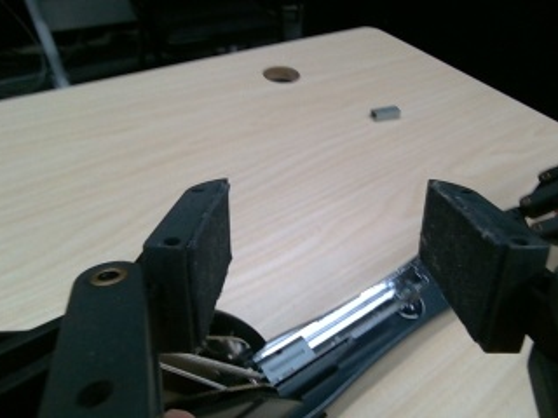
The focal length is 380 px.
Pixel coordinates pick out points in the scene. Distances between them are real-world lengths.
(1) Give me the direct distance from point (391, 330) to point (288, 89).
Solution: Around 13.4 inches.
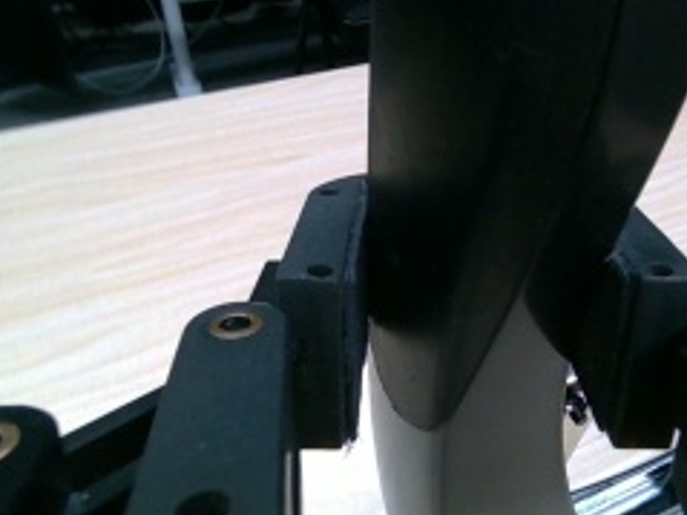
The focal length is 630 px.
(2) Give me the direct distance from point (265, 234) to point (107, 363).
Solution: Around 4.5 inches.
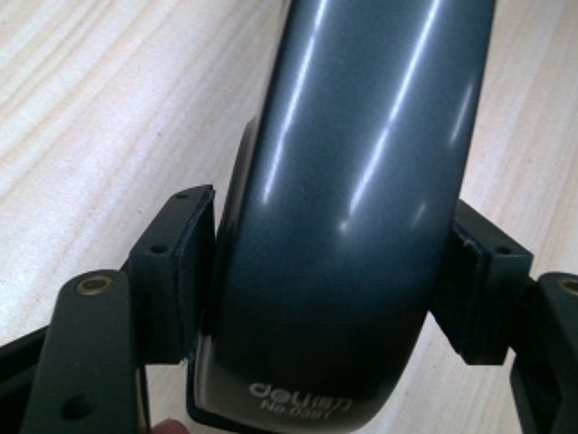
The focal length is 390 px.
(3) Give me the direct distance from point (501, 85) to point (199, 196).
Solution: Around 5.7 inches.
